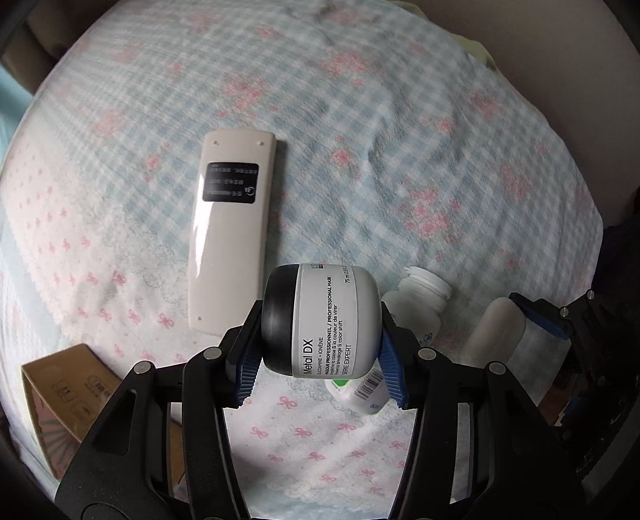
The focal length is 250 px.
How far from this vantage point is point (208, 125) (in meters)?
0.179

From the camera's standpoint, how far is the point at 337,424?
0.186 metres

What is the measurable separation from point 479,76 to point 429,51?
0.229 ft

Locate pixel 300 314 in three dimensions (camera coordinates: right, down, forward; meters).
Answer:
(-0.007, 0.021, 0.094)

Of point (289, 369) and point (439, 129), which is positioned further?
point (439, 129)

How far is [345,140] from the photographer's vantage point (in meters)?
0.188

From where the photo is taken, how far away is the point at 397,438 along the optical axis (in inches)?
7.45

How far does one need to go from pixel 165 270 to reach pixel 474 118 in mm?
331

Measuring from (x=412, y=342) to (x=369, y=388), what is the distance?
73 mm

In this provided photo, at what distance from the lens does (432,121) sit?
0.617ft

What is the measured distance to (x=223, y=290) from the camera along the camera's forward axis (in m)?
0.179

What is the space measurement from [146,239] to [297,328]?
174 mm

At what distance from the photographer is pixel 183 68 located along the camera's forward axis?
6.91 inches

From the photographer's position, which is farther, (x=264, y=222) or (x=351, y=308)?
(x=264, y=222)

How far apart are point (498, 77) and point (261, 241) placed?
34.9cm

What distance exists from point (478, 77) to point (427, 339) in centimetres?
29.5

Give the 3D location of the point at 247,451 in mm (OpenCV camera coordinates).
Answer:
(-71, 190, 184)

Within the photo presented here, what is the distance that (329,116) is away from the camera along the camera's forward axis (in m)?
0.185

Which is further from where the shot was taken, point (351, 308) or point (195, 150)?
point (195, 150)

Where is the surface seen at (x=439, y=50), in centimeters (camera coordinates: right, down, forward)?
(14.0, -24.1, 18.5)

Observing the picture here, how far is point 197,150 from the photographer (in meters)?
0.180
